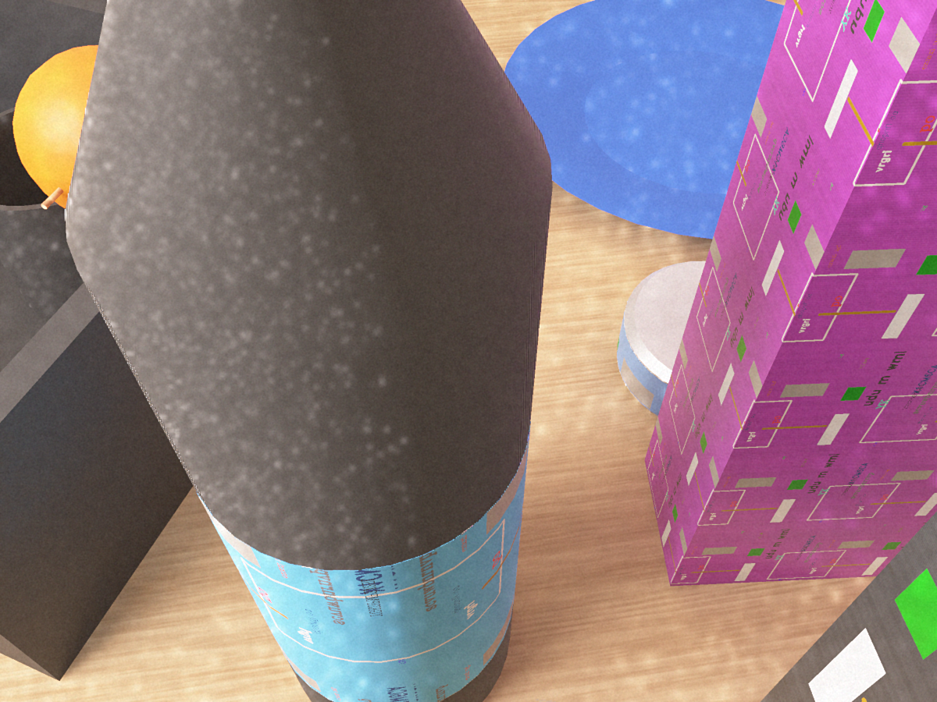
viewer distance to pixel (372, 470) = 15.6 centimeters
estimated depth of pixel (899, 590) = 19.8 centimeters
camera range to pixel (483, 339) = 14.4 centimeters
